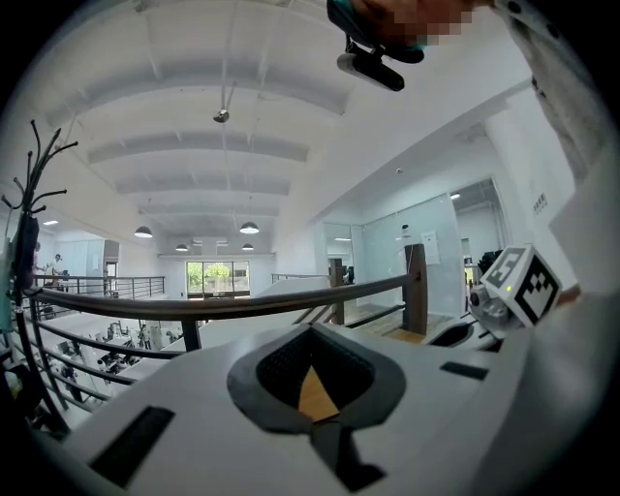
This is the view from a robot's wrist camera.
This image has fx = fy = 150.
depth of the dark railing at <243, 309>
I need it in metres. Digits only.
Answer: 0.54
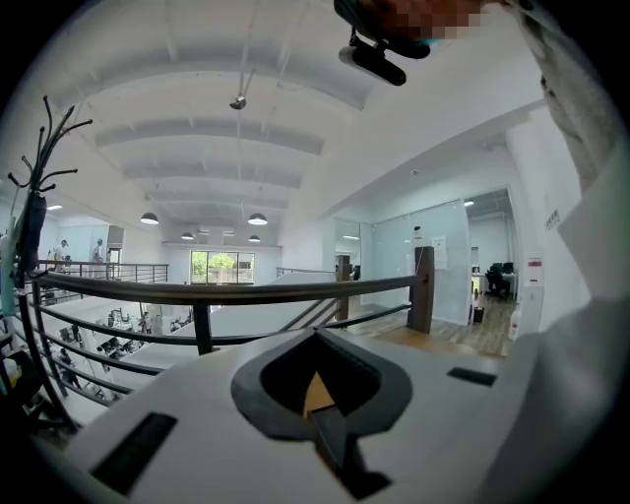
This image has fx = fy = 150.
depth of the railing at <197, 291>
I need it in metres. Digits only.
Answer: 0.49
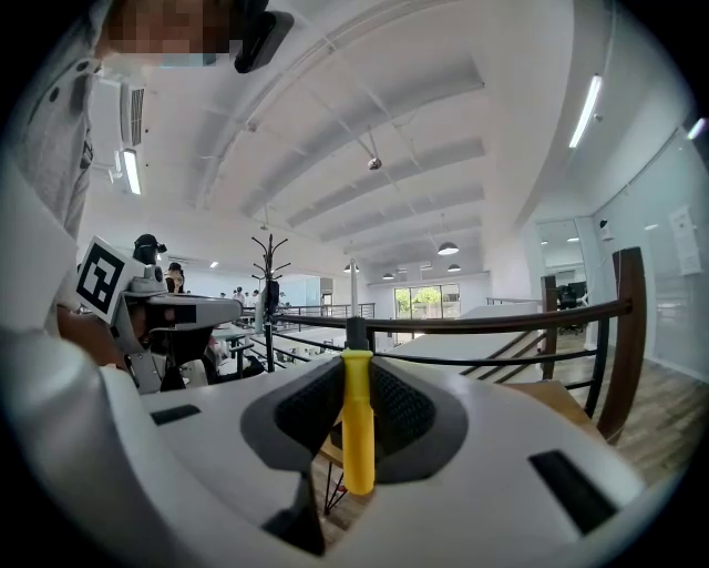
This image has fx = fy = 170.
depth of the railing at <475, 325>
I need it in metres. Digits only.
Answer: 0.76
